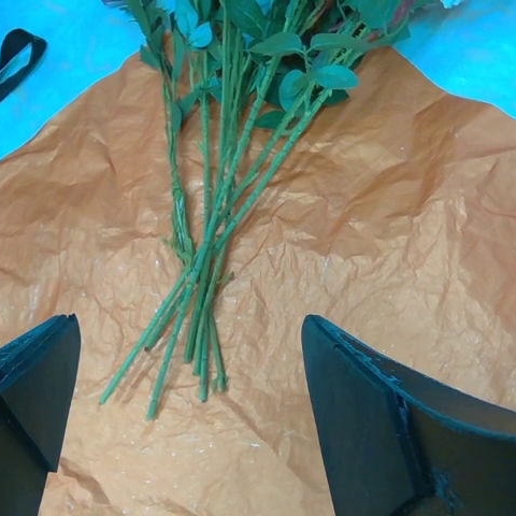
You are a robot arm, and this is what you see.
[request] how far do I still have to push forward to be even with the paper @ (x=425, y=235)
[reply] Approximately 0.134 meters.
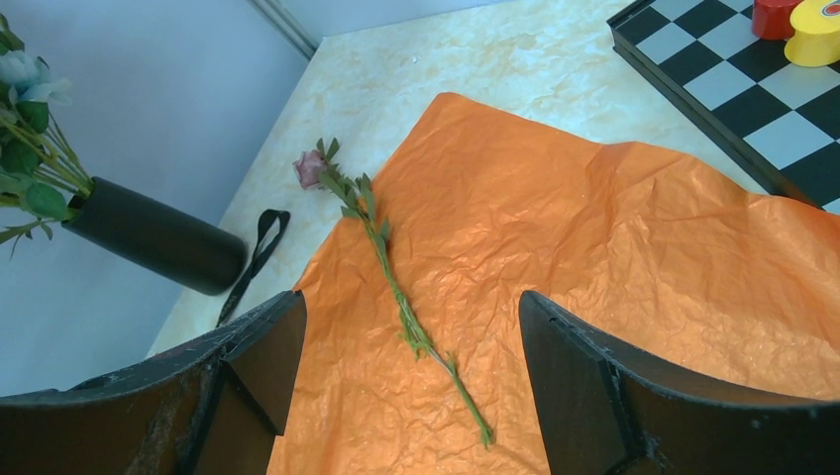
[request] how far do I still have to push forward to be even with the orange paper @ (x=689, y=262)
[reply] Approximately 0.109 meters.
